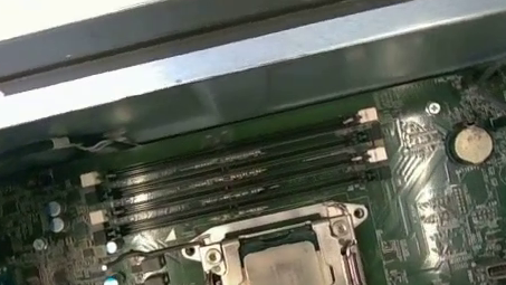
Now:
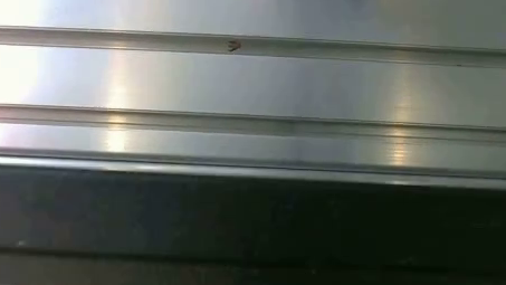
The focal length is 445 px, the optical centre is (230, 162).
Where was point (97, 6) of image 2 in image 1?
out of view
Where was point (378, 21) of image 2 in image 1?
out of view
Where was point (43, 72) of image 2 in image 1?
hidden
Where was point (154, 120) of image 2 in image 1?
hidden
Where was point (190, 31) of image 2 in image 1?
out of view
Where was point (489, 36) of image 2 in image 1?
out of view
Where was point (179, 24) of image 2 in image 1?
out of view
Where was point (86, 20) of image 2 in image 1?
[73, 12]
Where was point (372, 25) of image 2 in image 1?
out of view
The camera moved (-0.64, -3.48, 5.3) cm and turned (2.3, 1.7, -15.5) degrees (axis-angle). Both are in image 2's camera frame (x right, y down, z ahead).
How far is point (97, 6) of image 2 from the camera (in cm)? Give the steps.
Match in image 1: out of view, so can't triangulate
Depth by eye ≈ 22.3 cm
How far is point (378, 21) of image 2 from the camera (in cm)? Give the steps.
Match in image 1: out of view, so can't triangulate
Depth by eye ≈ 22.2 cm
